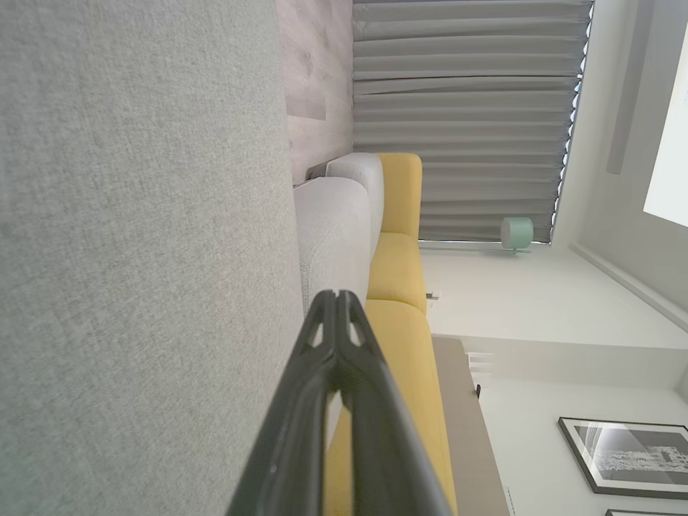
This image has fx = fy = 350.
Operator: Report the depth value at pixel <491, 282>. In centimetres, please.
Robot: 269.2 cm.
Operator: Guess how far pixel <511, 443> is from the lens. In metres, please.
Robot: 1.613 m.
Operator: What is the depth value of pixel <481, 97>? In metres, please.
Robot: 3.263 m.
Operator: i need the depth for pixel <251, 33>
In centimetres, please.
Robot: 27.7 cm.
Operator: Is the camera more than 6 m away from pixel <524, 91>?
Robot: No.
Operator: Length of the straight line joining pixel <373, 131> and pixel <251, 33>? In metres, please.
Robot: 3.391 m.
